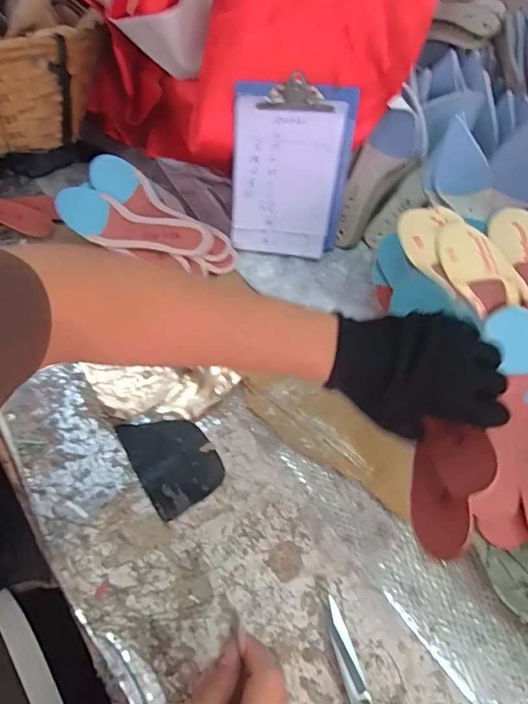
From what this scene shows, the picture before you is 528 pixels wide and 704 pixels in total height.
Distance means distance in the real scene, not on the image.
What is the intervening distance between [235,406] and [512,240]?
0.358 meters

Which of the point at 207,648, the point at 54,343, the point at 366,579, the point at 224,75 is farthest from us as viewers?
the point at 224,75

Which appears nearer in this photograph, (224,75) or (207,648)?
(207,648)

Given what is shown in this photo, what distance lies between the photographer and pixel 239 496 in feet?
1.639

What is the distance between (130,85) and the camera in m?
0.721

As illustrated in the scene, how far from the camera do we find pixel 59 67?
64.7cm

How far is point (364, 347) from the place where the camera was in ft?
1.335

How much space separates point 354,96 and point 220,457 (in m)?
0.441

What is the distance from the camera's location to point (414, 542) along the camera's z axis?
0.490m

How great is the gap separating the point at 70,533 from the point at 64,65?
60.1cm

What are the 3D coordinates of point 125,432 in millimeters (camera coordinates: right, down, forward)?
(-146, 84, 530)

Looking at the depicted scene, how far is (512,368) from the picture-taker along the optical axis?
516mm

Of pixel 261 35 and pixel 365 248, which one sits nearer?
pixel 261 35

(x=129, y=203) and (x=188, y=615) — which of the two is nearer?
(x=188, y=615)

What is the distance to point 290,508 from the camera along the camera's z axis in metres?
0.499

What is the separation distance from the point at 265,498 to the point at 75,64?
0.632 metres

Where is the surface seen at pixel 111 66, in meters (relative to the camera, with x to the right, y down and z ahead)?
(-0.257, -0.483, 0.797)

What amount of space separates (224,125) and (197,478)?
0.422m

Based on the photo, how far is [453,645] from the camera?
0.447 meters

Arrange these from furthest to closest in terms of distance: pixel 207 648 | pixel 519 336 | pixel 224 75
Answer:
1. pixel 224 75
2. pixel 519 336
3. pixel 207 648

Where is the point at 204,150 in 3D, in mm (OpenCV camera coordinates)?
(-78, -263, 628)

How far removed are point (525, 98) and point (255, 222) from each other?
378mm

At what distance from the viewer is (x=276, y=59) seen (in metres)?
0.595
